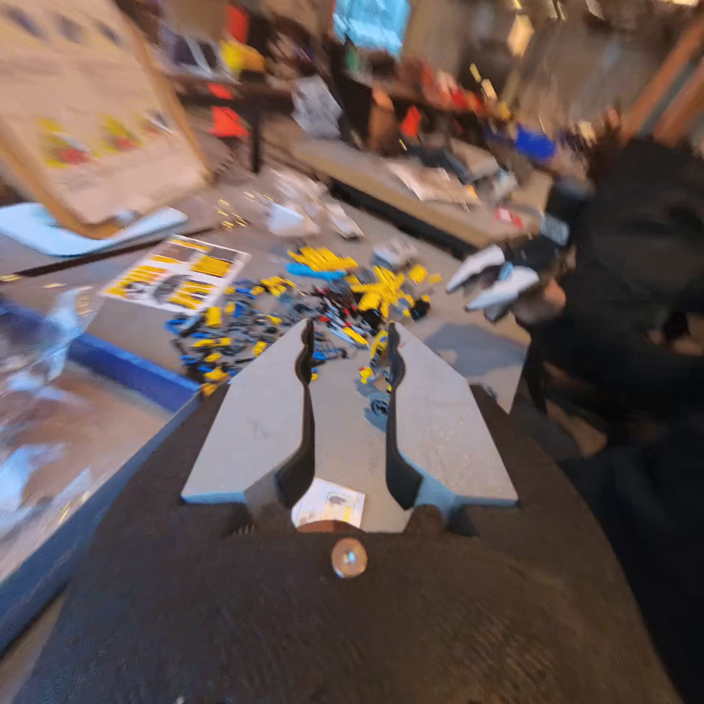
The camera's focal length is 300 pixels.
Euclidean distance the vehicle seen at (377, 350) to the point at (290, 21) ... 660.4 cm
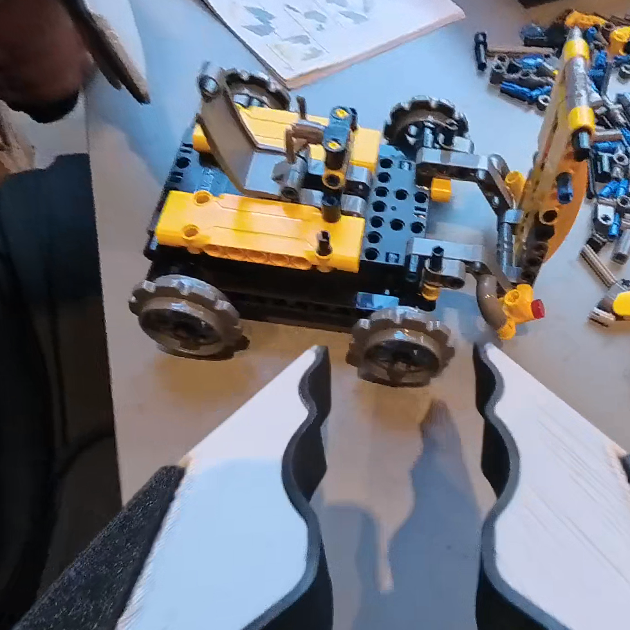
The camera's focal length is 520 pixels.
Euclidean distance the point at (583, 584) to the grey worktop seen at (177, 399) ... 17.5 cm
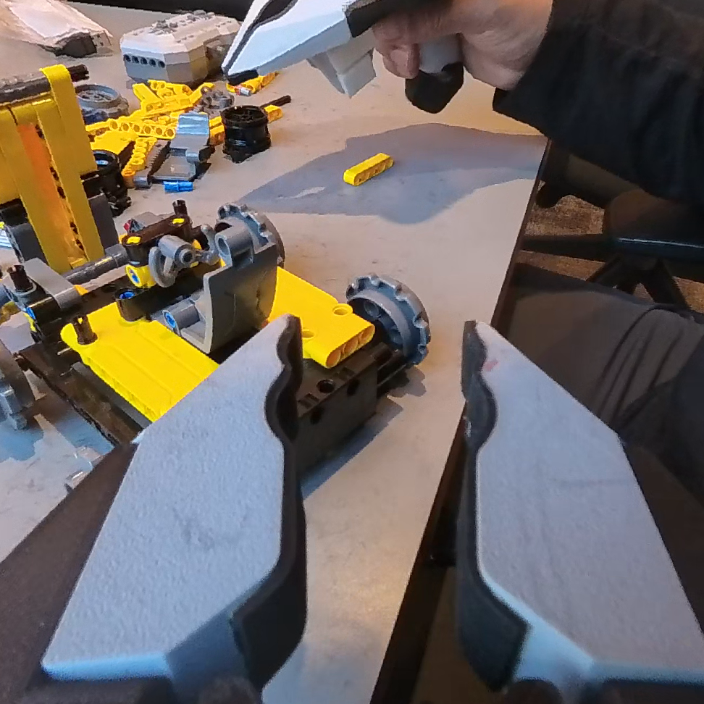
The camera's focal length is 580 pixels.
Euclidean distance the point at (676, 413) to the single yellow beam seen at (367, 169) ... 22.7 cm
